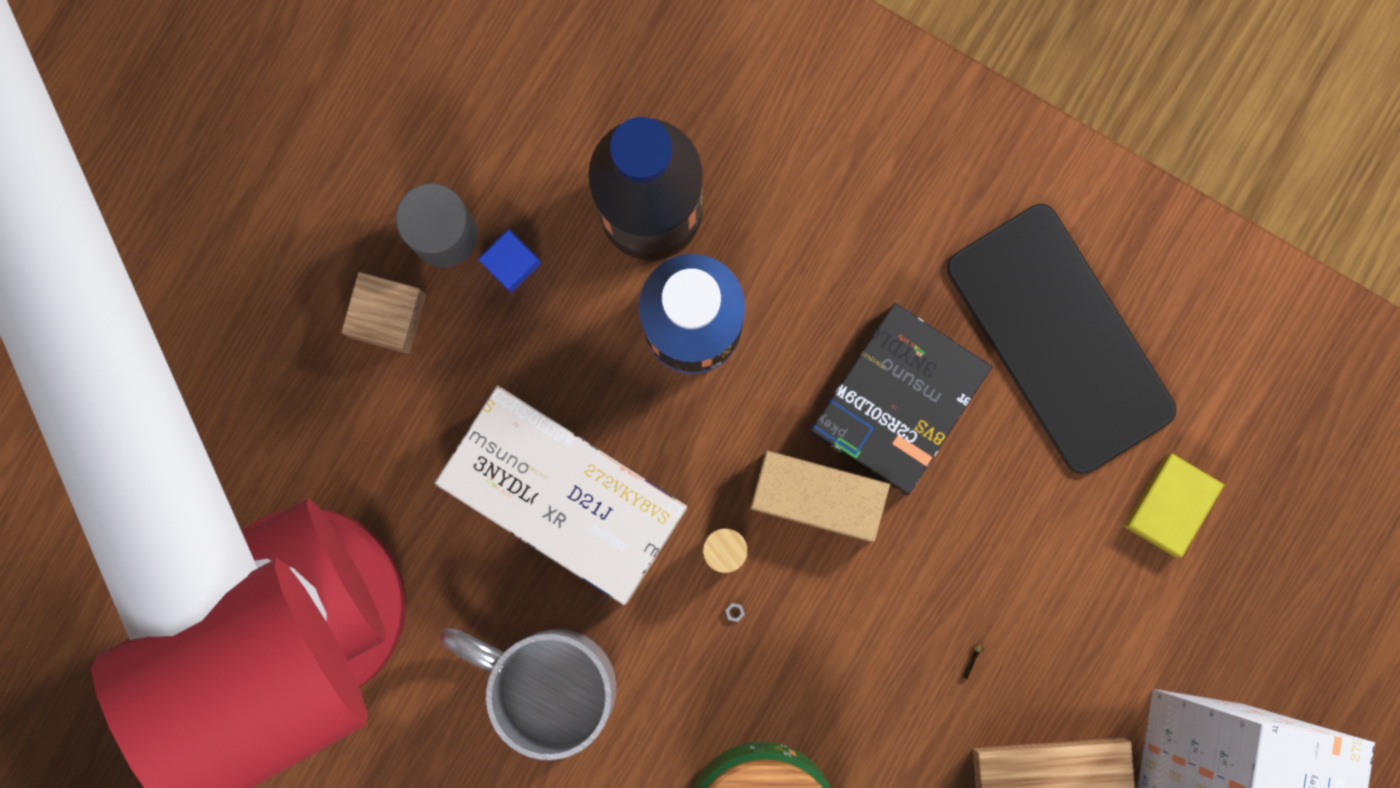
depth from camera for the bottle located at (692, 313)
(in feet)
Answer:
around 4.3 ft
Give me the depth of the box located at (561, 495). (in feet)
Answer:
around 4.6 ft
11 ft — is the phone located at (1061, 339) closer than that to the camera?
Answer:
yes
Depth of pixel (1138, 142) from the viewer, in feet?
Answer:
around 7.6 ft
